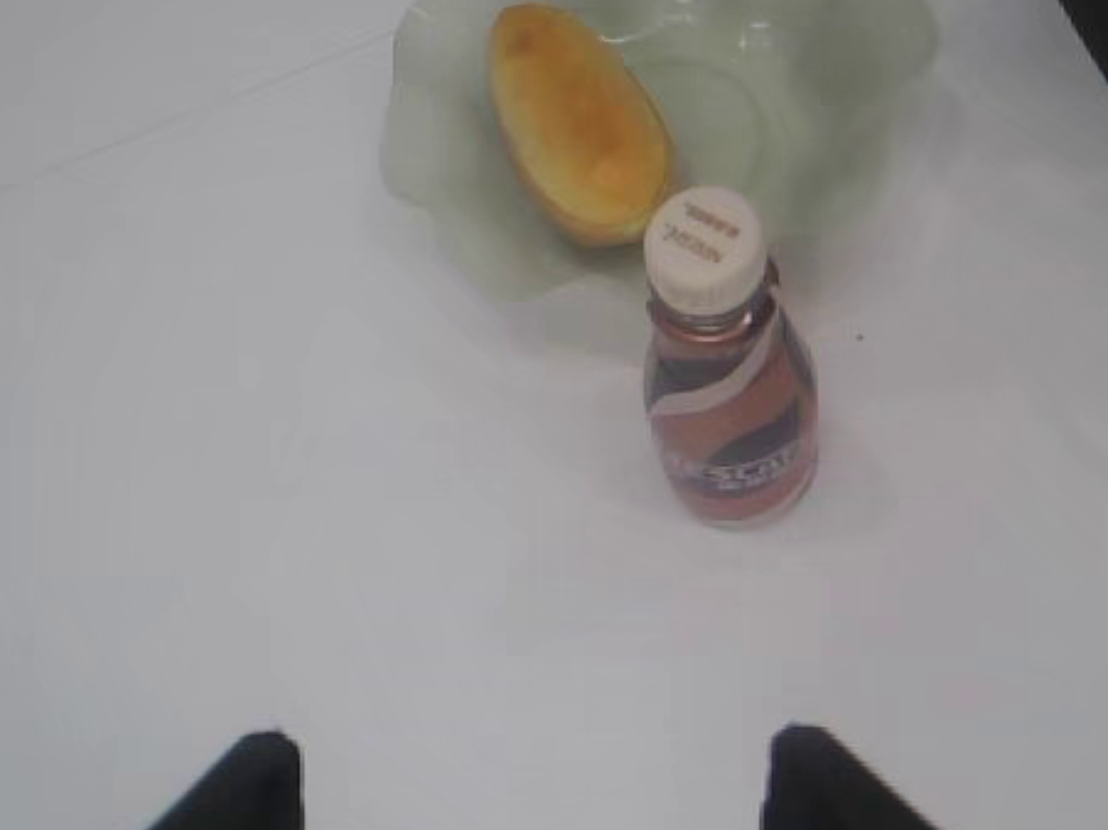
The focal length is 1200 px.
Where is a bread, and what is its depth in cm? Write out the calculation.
Position in the image: (590, 146)
Endpoints: (516, 165), (633, 79)
Apparent size = sqrt((633 - 516)**2 + (165 - 79)**2) = 145 px
Actual size ~ 5.6 cm
Distance = focal length * actual size / apparent size = 1200 * 5.6 / 145 = 46.3 cm
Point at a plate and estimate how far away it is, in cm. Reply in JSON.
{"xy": [777, 57], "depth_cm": 52.6}
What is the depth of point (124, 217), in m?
0.59
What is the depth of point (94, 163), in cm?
60.9
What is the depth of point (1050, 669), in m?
0.42
